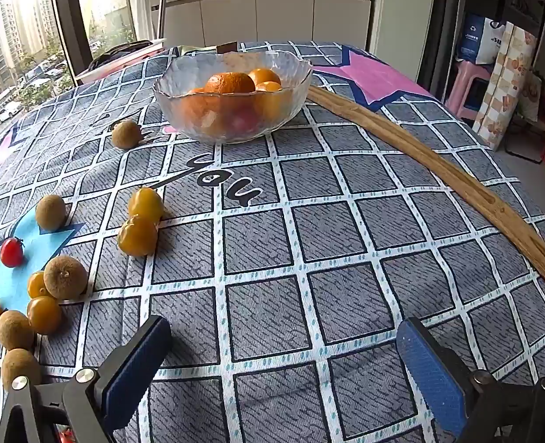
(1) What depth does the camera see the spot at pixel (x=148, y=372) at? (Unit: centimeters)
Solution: I'd say 8.1 cm.
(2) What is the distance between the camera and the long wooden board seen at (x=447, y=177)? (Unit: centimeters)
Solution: The long wooden board seen at (x=447, y=177) sits about 16.7 cm away.
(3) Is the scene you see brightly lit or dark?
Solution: The scene is brightly lit, with daylight coming in from outside.
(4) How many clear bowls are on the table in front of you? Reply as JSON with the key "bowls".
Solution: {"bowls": 1}
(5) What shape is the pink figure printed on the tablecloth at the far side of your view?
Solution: A star
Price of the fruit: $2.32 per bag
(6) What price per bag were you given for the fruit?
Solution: The fruit costs $2.32 per bag.
